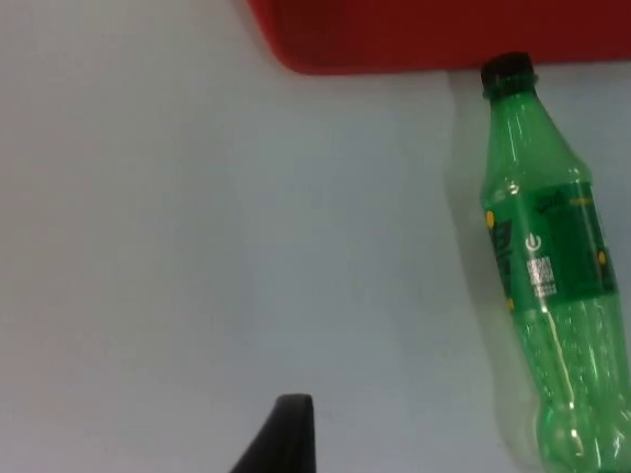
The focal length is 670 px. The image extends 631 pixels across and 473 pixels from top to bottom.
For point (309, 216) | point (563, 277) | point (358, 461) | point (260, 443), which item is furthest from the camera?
point (309, 216)

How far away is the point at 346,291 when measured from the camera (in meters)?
0.382

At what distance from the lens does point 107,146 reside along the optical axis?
38.0cm

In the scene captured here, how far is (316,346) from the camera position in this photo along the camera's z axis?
37.2 centimetres

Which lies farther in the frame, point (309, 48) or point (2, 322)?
point (309, 48)

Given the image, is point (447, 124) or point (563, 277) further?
point (447, 124)

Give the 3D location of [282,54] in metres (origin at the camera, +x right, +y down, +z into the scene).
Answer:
(-0.019, -0.105, 0.392)

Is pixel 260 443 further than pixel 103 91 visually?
No

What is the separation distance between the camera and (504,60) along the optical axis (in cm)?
39.2

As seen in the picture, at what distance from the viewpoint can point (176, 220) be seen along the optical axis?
37.6 centimetres

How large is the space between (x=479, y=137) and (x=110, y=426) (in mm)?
269

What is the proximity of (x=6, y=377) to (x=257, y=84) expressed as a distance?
21.0 cm

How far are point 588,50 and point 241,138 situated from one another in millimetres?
231

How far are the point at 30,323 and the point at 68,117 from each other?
0.375ft

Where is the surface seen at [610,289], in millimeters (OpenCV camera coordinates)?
(151, 27, 342)

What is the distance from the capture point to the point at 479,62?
42.0cm

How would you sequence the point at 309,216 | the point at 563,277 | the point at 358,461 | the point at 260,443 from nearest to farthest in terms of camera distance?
the point at 260,443 < the point at 563,277 < the point at 358,461 < the point at 309,216

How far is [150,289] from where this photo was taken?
366 mm

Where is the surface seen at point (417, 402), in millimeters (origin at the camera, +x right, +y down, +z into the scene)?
(57, 93, 374)

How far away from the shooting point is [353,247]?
388 millimetres

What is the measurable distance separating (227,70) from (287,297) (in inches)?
5.45

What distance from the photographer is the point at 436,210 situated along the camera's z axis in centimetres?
40.1

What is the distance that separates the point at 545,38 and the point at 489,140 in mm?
92
